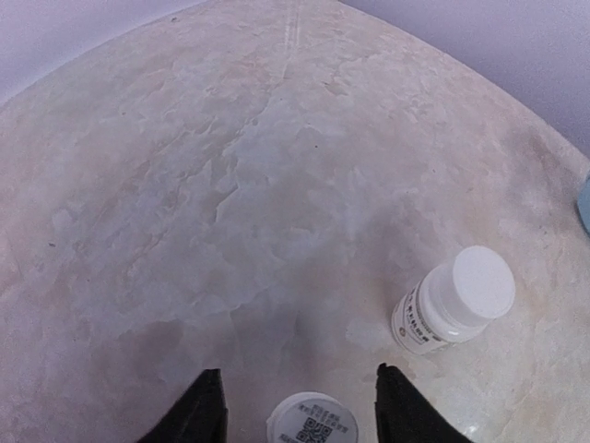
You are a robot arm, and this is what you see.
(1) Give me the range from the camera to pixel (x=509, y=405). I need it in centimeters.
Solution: 12.7
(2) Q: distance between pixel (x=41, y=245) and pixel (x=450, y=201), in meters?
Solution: 0.255
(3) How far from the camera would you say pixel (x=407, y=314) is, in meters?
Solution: 0.132
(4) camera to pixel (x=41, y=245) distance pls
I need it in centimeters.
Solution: 15.2
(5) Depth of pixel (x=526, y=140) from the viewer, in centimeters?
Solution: 24.5
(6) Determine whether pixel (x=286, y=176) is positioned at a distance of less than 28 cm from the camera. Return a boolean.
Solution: True
